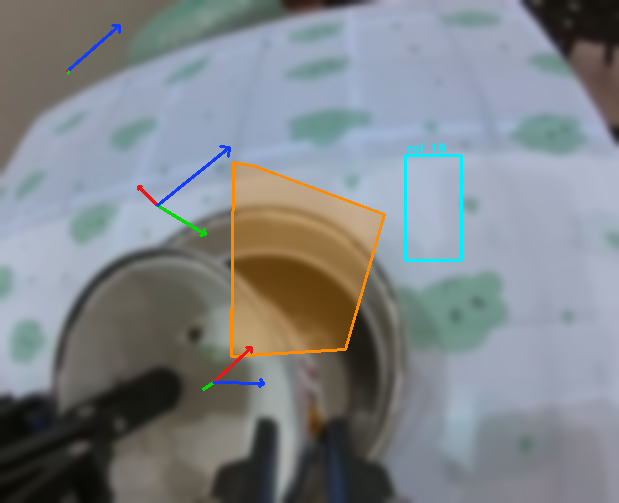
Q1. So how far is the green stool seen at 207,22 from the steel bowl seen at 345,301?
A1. 1109mm.

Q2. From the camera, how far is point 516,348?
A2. 191mm.

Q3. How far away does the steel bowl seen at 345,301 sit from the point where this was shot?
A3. 176mm.

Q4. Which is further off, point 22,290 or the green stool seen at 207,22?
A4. The green stool seen at 207,22.

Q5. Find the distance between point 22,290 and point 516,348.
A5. 438mm.

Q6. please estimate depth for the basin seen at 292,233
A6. 196mm.

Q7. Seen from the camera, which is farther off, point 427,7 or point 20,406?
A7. Point 427,7.

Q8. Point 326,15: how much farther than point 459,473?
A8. 285mm.

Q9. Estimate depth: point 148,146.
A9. 390mm.

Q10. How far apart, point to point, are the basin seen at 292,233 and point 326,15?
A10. 391mm.

